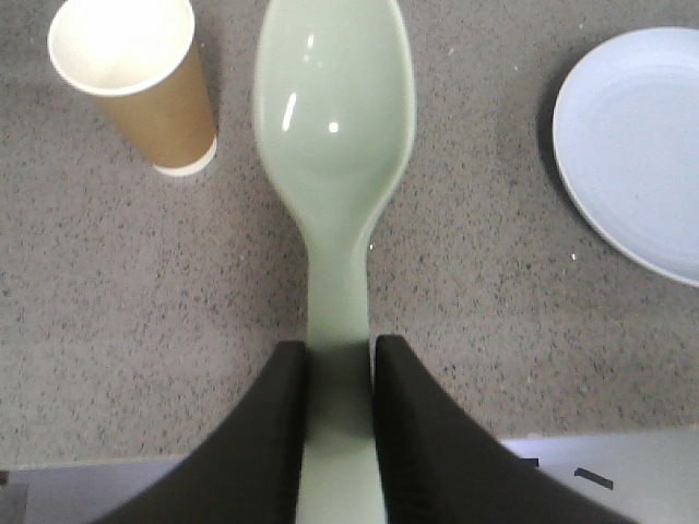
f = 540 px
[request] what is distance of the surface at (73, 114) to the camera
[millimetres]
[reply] It's 461 millimetres away.
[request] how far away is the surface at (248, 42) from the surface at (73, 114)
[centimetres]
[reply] Around 16.3 centimetres, point to point.
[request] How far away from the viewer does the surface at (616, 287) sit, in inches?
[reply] Roughly 15.7 inches.
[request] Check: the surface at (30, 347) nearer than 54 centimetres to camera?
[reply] yes
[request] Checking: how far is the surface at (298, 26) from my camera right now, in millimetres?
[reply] About 151 millimetres from the camera.
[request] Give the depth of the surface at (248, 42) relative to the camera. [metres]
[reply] The surface at (248, 42) sits about 0.490 metres away.
